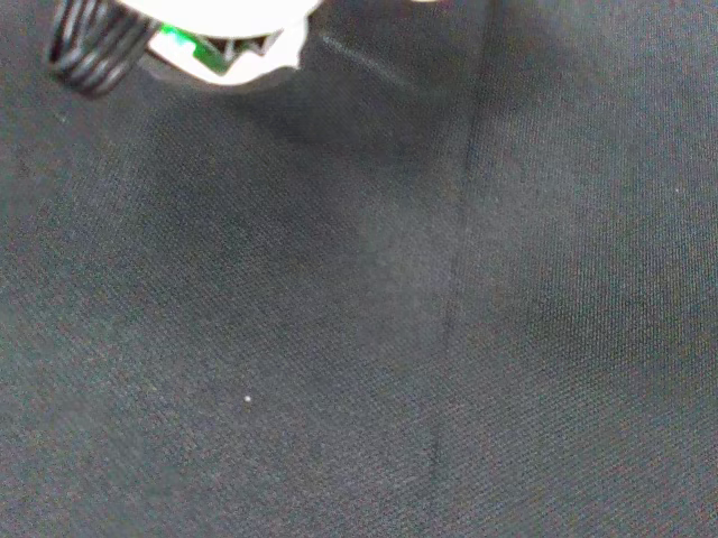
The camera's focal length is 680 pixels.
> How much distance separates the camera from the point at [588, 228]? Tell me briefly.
14.0cm from the camera.
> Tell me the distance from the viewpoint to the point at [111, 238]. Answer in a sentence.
Its depth is about 11.4cm.
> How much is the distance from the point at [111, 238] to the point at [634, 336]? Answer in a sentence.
They're about 9.7cm apart.
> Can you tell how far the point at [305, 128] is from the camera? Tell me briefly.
Roughly 13.2cm.
